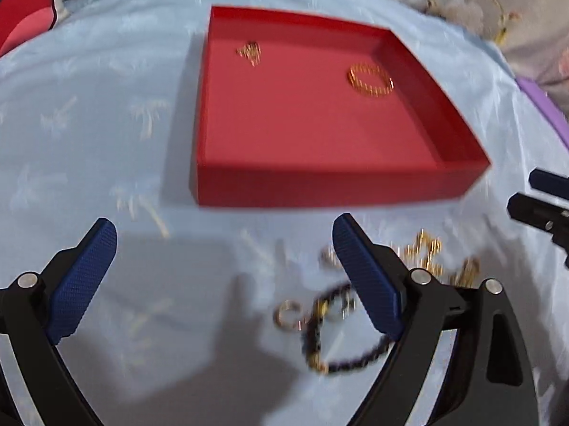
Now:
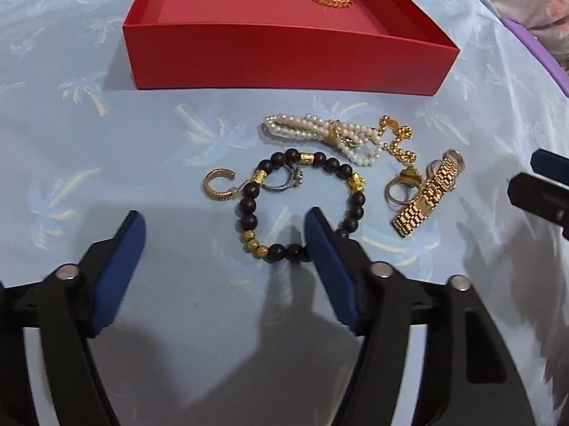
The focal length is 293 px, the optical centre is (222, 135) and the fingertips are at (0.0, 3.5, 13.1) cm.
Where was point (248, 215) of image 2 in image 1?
[313, 342]
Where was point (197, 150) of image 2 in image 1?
[266, 282]
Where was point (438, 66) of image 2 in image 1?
[468, 178]
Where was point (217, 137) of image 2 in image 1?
[283, 268]
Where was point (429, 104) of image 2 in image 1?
[456, 211]
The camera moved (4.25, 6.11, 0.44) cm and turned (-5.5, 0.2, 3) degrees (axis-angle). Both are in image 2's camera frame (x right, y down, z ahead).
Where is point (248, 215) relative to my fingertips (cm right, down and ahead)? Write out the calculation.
Same point in image 1: (313, 342)
Lens distortion: too large to triangulate
Estimated depth ≈ 12.9 cm
Right of the camera = (x - centre x) * depth / focal length = (248 - 222) * 12.9 / 293 = 1.1 cm
Down from the camera = (y - centre y) * depth / focal length = (215 - 135) * 12.9 / 293 = 3.5 cm
Offset = (right, down, depth) - fingertips = (1.1, 3.5, 12.9) - (0.0, 3.5, 13.1) = (1.1, 0.0, -0.2) cm
Is that point where the fingertips would close? yes
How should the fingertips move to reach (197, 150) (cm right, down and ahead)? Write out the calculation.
Same point in image 1: (266, 282)
Lens distortion: too large to triangulate
Estimated depth ≈ 15.7 cm
Right of the camera = (x - centre x) * depth / focal length = (197 - 222) * 15.7 / 293 = -1.3 cm
Down from the camera = (y - centre y) * depth / focal length = (150 - 135) * 15.7 / 293 = 0.8 cm
Offset = (right, down, depth) - fingertips = (-1.3, 0.8, 15.7) - (0.0, 3.5, 13.1) = (-1.3, -2.7, 2.6) cm
Is that point where the fingertips would close? no
